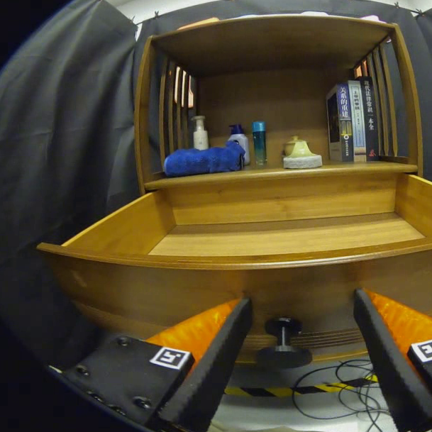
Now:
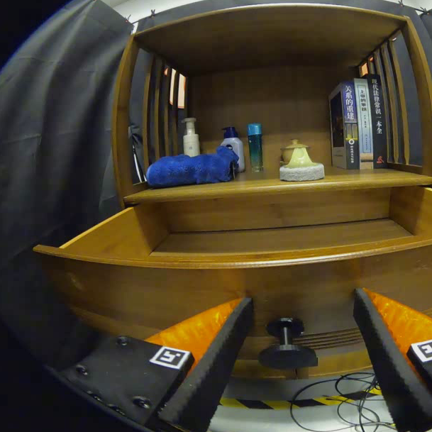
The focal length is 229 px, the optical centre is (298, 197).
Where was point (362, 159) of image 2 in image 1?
[356, 152]
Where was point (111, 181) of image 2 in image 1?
[119, 176]
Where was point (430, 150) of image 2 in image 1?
[414, 143]
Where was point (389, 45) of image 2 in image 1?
[380, 50]
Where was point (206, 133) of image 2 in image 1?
[214, 130]
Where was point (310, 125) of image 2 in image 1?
[309, 122]
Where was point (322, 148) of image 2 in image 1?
[320, 143]
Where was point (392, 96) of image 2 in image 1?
[382, 96]
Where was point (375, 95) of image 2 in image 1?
[367, 95]
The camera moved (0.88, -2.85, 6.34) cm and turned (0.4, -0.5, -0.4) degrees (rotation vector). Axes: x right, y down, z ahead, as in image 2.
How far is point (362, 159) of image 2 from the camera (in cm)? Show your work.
In image 1: (356, 152)
Lens distortion: too large to triangulate
Estimated depth ≈ 51.8 cm
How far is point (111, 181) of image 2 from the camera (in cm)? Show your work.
In image 1: (119, 176)
Lens distortion: too large to triangulate
Estimated depth ≈ 84.9 cm
